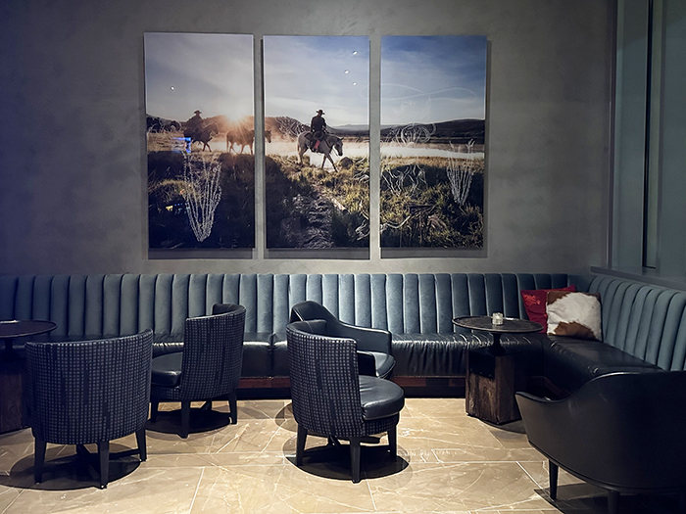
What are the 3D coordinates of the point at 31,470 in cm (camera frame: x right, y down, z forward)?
(-181, 124, 358)

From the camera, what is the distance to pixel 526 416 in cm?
310

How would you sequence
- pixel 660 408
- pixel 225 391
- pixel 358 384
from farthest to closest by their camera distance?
1. pixel 225 391
2. pixel 358 384
3. pixel 660 408

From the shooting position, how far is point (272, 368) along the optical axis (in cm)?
498

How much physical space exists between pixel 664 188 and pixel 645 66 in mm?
1136

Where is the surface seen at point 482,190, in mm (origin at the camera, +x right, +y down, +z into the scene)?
(1306, -623, 5762)

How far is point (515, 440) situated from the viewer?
4.10 m

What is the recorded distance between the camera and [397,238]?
577 cm

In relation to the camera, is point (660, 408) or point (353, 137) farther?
point (353, 137)

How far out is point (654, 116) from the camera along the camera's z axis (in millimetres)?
5297

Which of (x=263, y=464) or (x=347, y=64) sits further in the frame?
(x=347, y=64)

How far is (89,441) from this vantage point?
10.7 feet

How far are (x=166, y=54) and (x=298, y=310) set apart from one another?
2791 mm

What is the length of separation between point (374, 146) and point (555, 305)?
2.15 meters

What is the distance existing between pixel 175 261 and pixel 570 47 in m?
4.21

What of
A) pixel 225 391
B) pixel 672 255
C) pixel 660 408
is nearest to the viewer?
pixel 660 408

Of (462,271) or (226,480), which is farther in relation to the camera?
(462,271)

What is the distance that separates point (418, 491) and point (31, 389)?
213 cm

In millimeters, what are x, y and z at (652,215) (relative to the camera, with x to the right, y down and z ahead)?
(2693, -358, 5367)

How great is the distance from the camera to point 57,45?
5.59 meters

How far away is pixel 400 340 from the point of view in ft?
16.7

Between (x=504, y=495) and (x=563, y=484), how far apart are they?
1.26 feet

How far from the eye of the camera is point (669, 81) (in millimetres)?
5074
